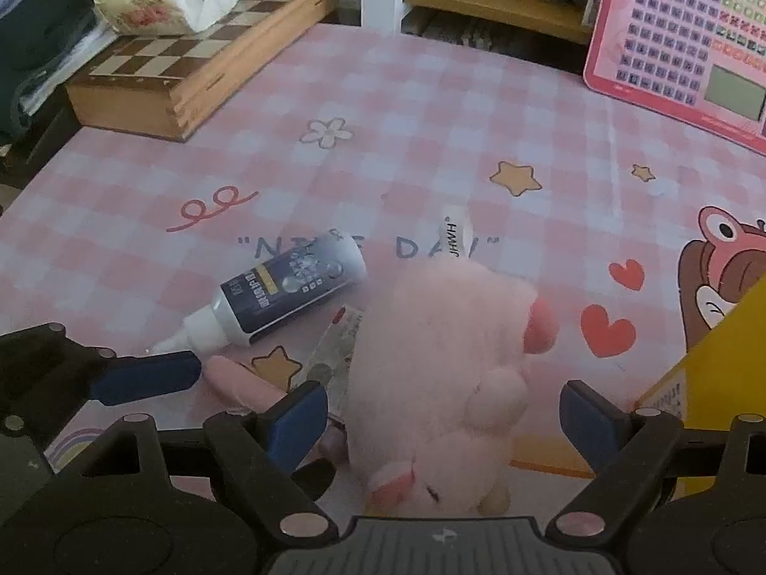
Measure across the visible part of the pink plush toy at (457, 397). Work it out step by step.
Physical span ≈ 6.6 cm
Edges: (350, 366), (523, 416)
Span in pixels = √((523 - 350)² + (416 - 366)²) = 180 px
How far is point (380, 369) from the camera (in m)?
0.163
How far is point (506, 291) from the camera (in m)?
0.162
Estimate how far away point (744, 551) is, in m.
0.042
